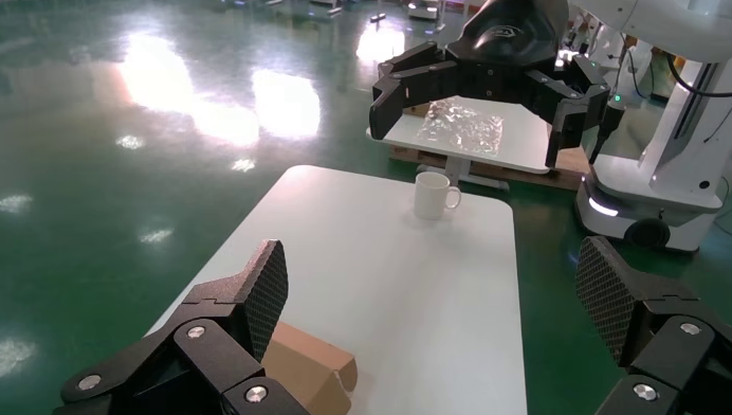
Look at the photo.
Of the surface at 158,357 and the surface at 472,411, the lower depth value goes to the surface at 158,357.
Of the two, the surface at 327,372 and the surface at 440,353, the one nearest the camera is the surface at 327,372.
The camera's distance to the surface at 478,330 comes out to 28.4 inches.
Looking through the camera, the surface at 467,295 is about 31.2 inches away.
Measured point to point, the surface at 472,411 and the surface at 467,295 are 9.0 inches apart.
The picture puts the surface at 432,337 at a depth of 27.9 inches.
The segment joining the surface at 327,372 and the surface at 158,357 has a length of 18.1 inches.
